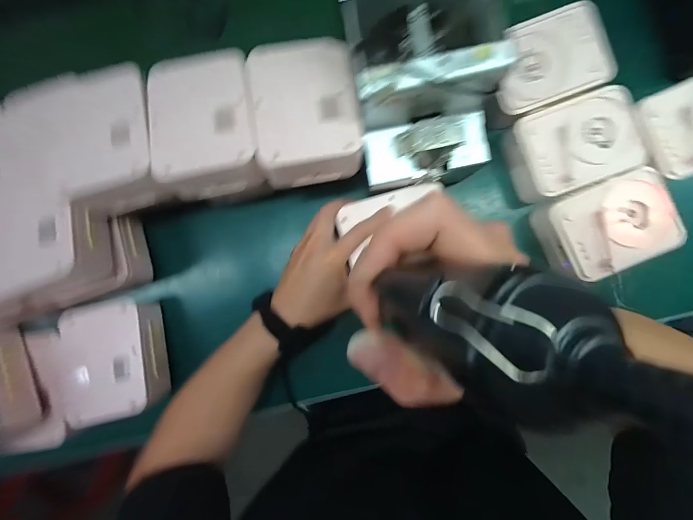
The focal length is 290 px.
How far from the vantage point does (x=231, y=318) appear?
47.0 centimetres

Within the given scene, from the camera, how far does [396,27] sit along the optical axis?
28.1 centimetres

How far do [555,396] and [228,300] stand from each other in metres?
0.439

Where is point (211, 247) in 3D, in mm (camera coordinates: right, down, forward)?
(-207, -19, 451)

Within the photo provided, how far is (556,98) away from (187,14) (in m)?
0.557

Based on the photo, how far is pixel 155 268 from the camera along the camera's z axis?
1.256 ft

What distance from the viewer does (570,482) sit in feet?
0.845

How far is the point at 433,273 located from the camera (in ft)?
0.433

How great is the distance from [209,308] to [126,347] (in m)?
0.119

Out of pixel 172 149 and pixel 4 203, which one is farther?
pixel 4 203

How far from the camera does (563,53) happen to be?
1.083 ft

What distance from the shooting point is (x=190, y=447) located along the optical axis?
29.9cm

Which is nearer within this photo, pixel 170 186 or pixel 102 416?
pixel 170 186

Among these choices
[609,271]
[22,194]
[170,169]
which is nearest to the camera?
[170,169]

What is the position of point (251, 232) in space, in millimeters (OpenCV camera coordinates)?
(-162, -47, 500)

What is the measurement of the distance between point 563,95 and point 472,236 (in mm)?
341

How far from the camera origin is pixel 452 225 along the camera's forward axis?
11.5 cm

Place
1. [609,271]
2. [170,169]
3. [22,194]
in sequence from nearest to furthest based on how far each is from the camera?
[170,169]
[609,271]
[22,194]

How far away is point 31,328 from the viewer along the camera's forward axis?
35.5 cm

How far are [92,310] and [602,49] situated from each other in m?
0.662

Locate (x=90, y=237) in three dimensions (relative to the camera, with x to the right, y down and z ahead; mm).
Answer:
(-265, -23, 303)

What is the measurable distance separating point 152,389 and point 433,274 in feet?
1.187
